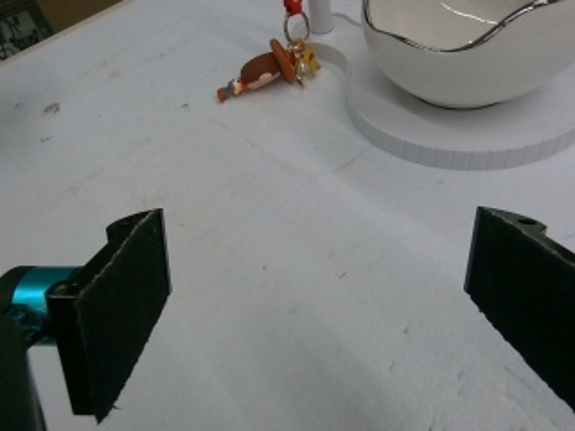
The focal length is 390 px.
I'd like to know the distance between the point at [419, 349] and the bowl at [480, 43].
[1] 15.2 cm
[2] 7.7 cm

1

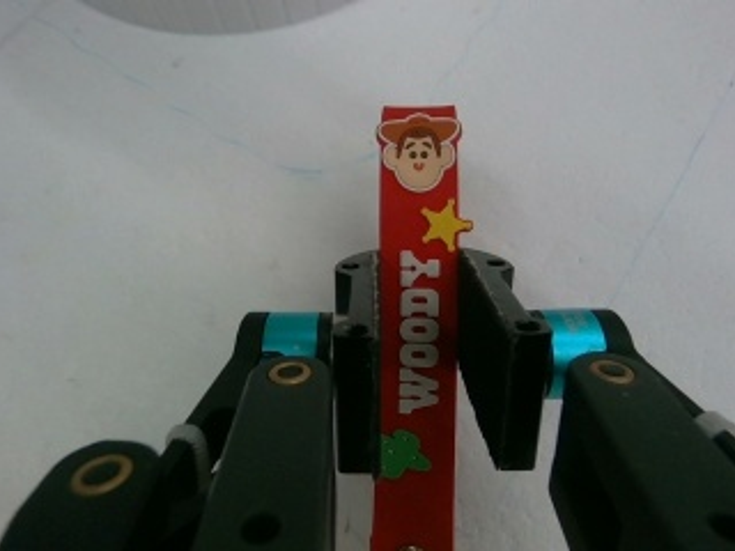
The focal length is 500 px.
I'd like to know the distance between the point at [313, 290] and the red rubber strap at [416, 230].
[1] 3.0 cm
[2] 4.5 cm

2

